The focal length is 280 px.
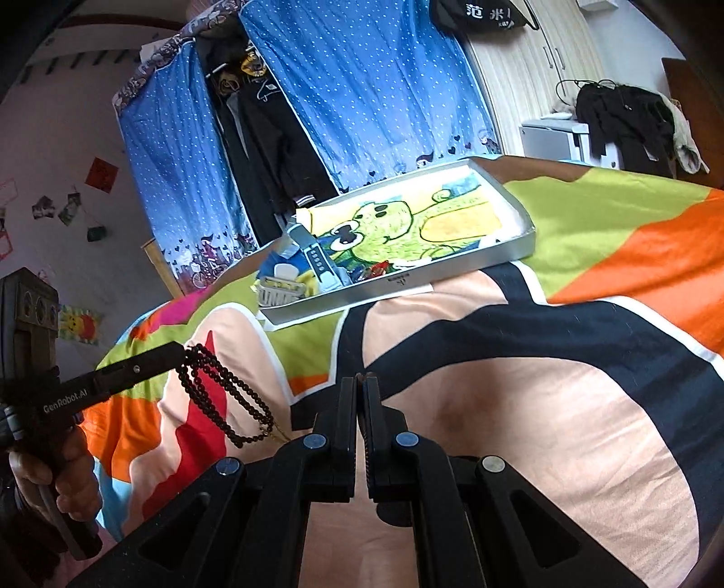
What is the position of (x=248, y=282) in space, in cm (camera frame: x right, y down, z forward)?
(-18.5, -5.4, 44.4)

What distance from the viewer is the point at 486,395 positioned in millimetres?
212

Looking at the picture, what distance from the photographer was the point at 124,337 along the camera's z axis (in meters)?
0.66

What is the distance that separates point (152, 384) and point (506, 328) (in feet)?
1.95

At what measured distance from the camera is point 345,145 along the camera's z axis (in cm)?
87.8

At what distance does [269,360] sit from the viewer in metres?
0.34

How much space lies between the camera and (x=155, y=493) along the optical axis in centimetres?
22.2

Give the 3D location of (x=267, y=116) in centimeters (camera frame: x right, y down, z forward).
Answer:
(-36.1, -79.2, 85.9)

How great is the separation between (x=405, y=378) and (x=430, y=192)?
321 mm

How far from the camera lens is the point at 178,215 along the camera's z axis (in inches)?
43.70

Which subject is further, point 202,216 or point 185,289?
point 185,289

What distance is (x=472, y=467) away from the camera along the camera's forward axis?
0.07 metres

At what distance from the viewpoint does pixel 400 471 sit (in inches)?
2.70

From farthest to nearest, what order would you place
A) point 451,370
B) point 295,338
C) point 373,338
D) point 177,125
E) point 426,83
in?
1. point 177,125
2. point 426,83
3. point 295,338
4. point 373,338
5. point 451,370

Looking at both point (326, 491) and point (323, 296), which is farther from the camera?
point (323, 296)

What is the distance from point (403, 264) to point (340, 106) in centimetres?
84.8

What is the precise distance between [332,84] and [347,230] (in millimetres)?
766

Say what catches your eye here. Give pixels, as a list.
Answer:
- dark bead necklace [226,398]
